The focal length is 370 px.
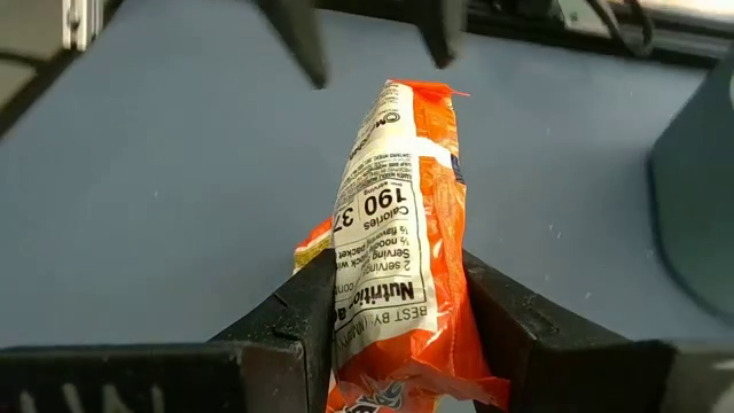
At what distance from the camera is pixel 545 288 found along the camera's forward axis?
0.216 m

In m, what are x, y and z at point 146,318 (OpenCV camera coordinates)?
(-0.112, 0.058, 0.189)

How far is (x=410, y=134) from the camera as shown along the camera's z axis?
10.7cm

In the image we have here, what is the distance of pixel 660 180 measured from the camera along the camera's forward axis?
10.01 inches

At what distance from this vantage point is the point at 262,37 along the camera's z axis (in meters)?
0.320

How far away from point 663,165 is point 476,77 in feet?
0.492

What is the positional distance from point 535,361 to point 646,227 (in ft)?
0.799

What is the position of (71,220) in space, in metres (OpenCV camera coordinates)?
(-0.170, 0.009, 0.214)

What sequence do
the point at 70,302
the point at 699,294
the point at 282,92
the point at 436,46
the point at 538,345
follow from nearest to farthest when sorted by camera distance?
the point at 538,345 < the point at 436,46 < the point at 70,302 < the point at 699,294 < the point at 282,92

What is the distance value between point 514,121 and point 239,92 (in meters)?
0.212

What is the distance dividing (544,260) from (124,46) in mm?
353

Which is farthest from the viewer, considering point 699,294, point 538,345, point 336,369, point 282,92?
point 282,92

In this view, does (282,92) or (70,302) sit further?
(282,92)

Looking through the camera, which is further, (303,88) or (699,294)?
(303,88)

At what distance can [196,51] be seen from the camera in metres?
0.305

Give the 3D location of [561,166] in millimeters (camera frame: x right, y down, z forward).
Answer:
(141, -27, 267)

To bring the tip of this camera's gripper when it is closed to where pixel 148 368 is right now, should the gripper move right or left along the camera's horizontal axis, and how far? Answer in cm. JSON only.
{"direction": "left", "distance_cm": 3.0}

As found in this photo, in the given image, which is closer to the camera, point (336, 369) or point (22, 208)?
point (336, 369)

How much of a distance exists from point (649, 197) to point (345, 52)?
0.257 meters

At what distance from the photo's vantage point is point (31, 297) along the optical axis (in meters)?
0.190

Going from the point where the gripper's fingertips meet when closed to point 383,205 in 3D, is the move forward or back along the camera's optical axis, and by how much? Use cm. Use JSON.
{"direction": "back", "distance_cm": 1.8}

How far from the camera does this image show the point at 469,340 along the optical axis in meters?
0.074

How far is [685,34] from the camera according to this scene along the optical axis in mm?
345

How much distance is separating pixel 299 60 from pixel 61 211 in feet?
0.641

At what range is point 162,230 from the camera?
216 mm

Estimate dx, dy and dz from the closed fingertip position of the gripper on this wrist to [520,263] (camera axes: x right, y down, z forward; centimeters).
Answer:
(8.2, 1.6, 11.4)

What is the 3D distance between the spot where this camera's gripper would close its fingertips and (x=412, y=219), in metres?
0.027
